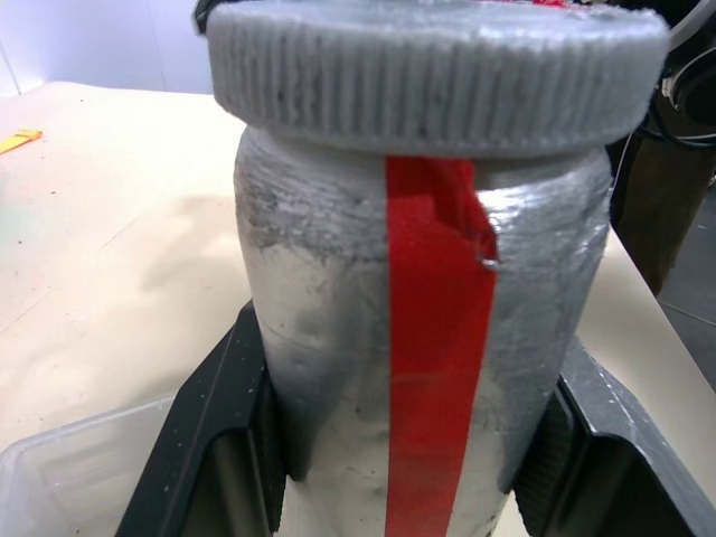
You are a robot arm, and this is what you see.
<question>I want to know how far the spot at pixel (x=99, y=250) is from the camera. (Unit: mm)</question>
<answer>329</answer>
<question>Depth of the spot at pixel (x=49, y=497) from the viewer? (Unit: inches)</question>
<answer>7</answer>
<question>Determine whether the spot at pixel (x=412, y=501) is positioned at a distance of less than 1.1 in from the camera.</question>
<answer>no</answer>
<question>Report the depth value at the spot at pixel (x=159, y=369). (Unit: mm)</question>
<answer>236</answer>
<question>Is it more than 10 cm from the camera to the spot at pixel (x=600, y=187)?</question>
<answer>no</answer>
